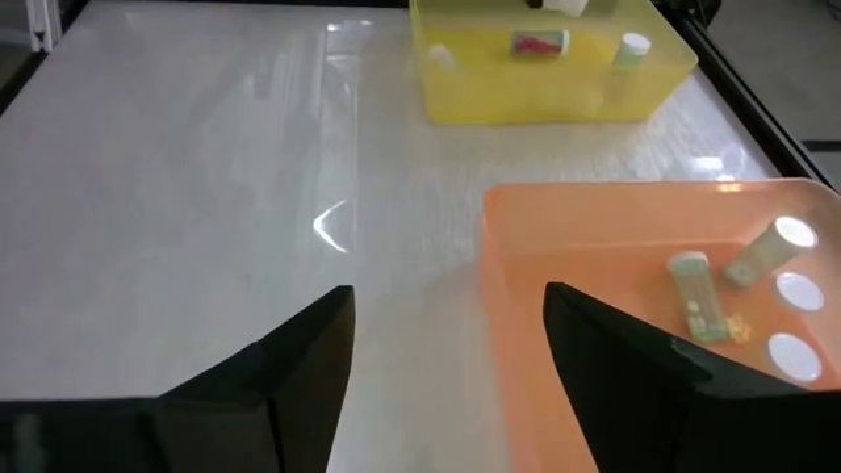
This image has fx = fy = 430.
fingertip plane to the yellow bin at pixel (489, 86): 309 millimeters
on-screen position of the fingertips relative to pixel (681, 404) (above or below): above
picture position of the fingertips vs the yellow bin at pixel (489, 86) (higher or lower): lower
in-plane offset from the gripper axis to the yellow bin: 52 millimeters to the right, 45 millimeters up
